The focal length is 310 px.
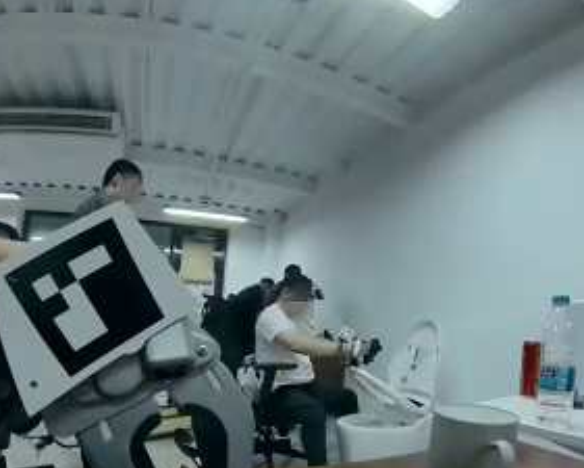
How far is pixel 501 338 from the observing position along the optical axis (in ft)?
5.151

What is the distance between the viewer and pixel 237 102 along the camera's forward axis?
121.05 inches

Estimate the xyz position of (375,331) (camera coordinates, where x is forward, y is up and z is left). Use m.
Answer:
(2.679, -0.857, -0.759)

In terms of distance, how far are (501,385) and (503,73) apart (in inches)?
83.17

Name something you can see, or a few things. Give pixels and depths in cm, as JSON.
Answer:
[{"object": "grey mug", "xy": [485, 454], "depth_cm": 18.3}]

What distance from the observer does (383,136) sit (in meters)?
3.260

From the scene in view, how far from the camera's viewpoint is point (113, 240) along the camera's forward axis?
126 millimetres

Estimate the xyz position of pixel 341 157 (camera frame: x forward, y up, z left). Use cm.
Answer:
(390.3, 93.9, -59.0)

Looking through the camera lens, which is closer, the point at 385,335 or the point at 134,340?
the point at 134,340

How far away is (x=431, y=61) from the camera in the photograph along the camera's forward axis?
233.7 centimetres

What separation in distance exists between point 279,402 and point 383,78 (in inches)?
102.74

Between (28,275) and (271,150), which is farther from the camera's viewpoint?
(271,150)

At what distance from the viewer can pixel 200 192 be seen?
4573 millimetres

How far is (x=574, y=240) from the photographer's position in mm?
1331

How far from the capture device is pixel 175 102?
10.098 ft

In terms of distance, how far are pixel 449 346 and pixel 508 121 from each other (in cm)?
156.9

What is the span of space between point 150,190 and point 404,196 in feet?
11.621
